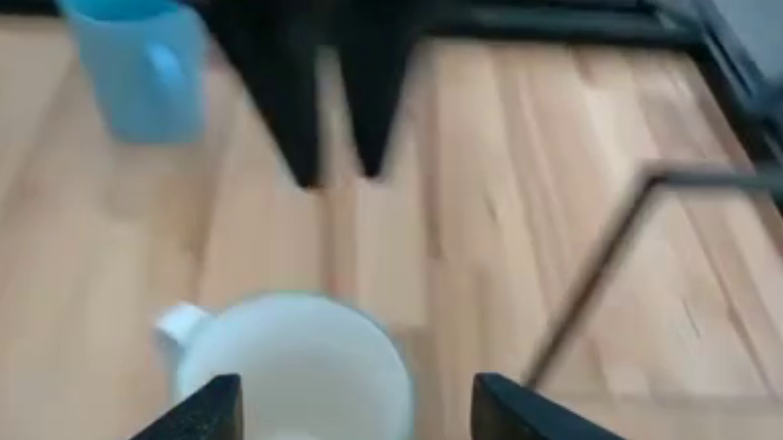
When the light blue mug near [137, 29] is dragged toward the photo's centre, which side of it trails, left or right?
left
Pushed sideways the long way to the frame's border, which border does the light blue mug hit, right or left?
right
